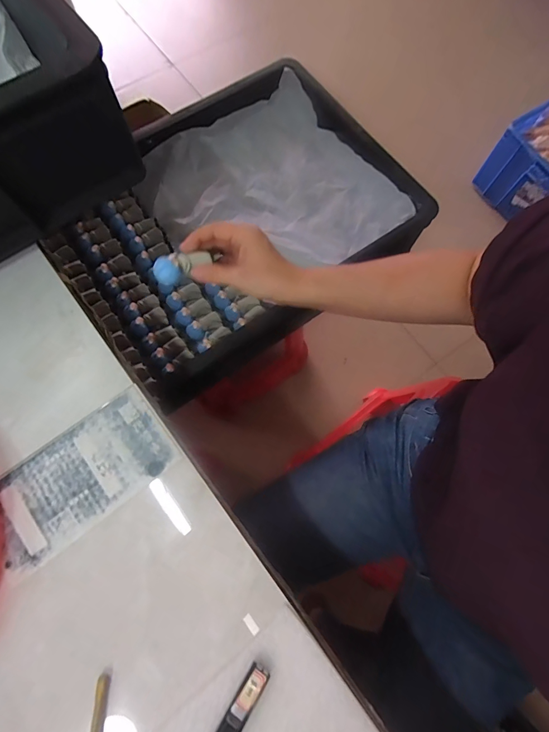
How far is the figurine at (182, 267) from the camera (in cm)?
36.1
